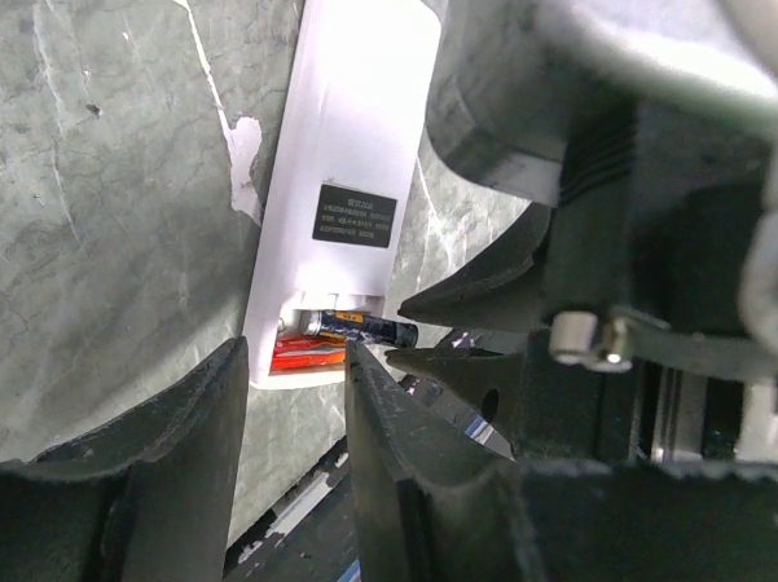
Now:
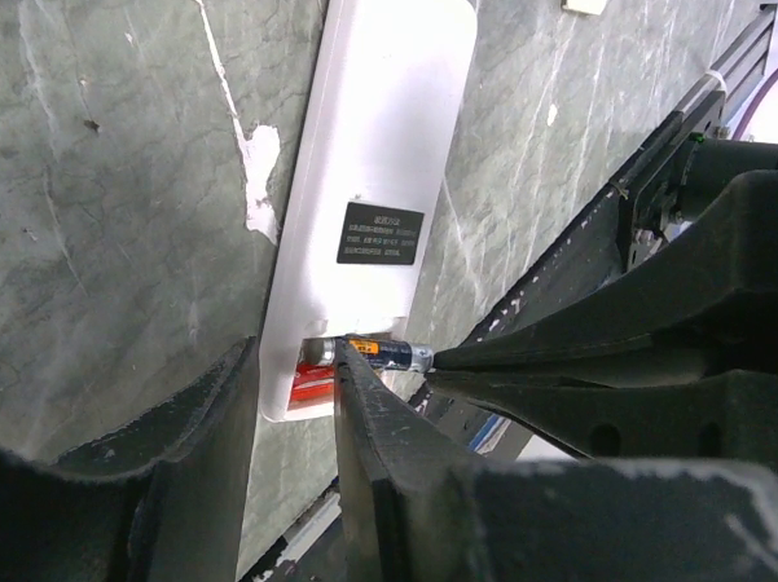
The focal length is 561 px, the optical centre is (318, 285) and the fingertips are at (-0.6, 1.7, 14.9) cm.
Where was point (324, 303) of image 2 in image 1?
[302, 276]
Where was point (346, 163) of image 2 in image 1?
[319, 150]
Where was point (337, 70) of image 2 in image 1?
[311, 69]
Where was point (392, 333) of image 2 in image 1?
[372, 311]
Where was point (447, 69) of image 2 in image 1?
[412, 74]
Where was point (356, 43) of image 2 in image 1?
[327, 45]
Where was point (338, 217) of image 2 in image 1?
[313, 198]
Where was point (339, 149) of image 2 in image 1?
[315, 138]
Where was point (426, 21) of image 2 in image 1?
[391, 29]
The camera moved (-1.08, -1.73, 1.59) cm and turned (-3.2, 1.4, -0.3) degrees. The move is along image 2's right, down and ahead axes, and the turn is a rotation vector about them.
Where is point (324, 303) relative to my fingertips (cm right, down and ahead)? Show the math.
Match in image 1: (302, 276)
Lens distortion: small
With the camera's turn undone = (302, 276) rotated by (3.2, -1.4, 0.3) degrees = (288, 244)
Shift in y = 244 - 303 = -59 px
Pixels from centre = 244 - 285 = -41 px
Depth = (focal length * move down - pixels from centre * move ahead) / shift = (561 * (-1.73) - (-41) * 1.59) / (-59) = (-970.53 - (-65.19)) / (-59) = -905.34 / (-59) = 15.3 cm
Right of the camera = (x - centre x) * depth / focal length = (324 - 318) * 15.3 / 561 = 0.2 cm
Down from the camera = (y - centre y) * depth / focal length = (303 - 285) * 15.3 / 561 = 0.5 cm
From the fingertips = (right, down, depth) - fingertips = (0.2, 0.5, 15.3) - (-0.6, 1.7, 14.9) = (0.8, -1.2, 0.4) cm
Would the fingertips close on that exact spot? maybe
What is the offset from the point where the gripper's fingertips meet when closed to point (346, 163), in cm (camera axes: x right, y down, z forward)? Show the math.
Match in image 1: (319, 150)
Lens distortion: small
With the camera's turn undone = (319, 150) rotated by (3.2, -1.4, 0.3) degrees = (306, 116)
Shift in y = 116 - 163 = -47 px
Pixels from centre = 116 - 285 = -169 px
Depth = (focal length * move down - pixels from centre * move ahead) / shift = (561 * (-1.73) - (-169) * 1.59) / (-47) = (-970.53 - (-268.71)) / (-47) = -701.82 / (-47) = 14.9 cm
Right of the camera = (x - centre x) * depth / focal length = (346 - 318) * 14.9 / 561 = 0.7 cm
Down from the camera = (y - centre y) * depth / focal length = (163 - 285) * 14.9 / 561 = -3.2 cm
From the fingertips = (right, down, depth) - fingertips = (0.7, -3.2, 14.9) - (-0.6, 1.7, 14.9) = (1.3, -4.9, 0.0) cm
Would the fingertips close on that exact spot? no
